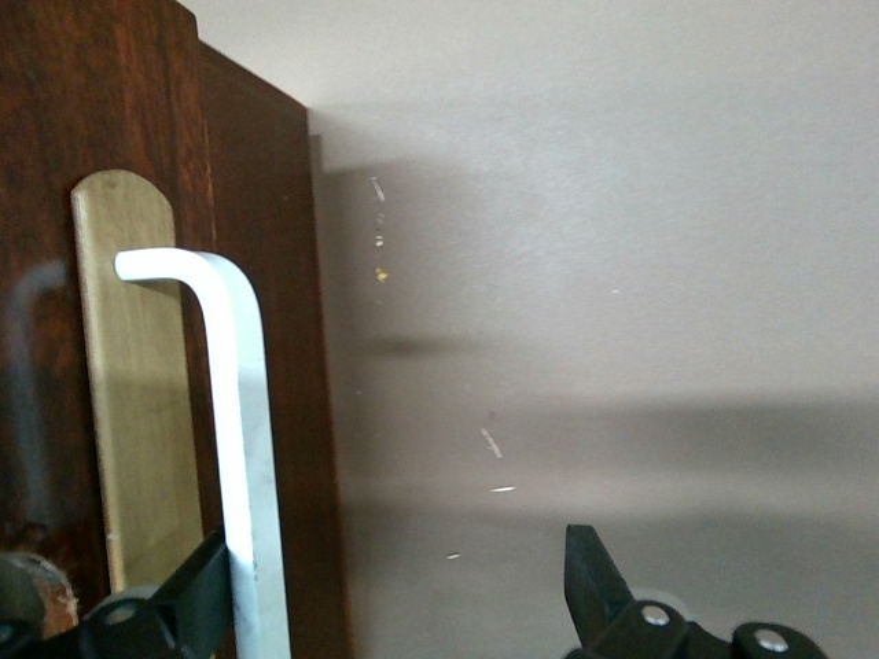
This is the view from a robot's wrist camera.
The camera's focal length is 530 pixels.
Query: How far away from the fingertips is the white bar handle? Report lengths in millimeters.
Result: 93
